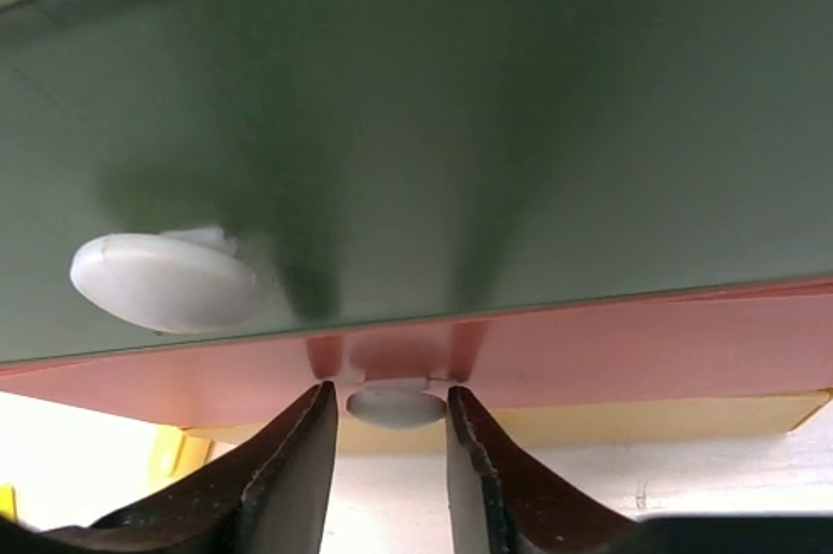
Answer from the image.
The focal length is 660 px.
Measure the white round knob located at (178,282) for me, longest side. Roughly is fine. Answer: 19 mm
